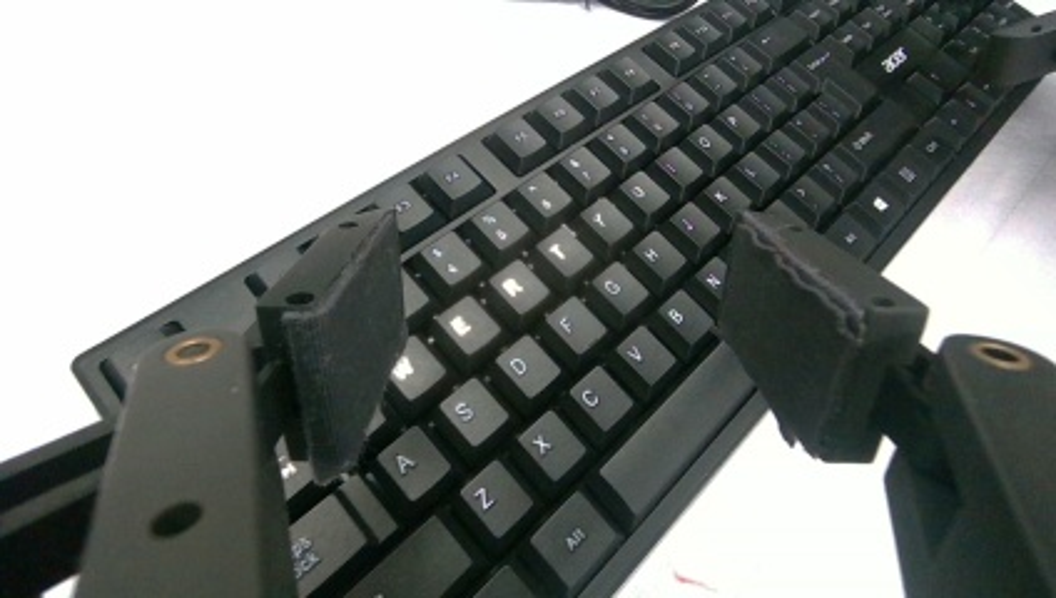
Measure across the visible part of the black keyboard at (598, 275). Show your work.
Real span ≈ 13.3 cm
Edge pixels: (506, 114), (711, 473)
Apparent span = √((711 - 506)² + (473 - 114)²) = 413 px
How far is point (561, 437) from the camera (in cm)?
13.9
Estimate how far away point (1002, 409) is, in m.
0.060
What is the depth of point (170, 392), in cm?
6.6
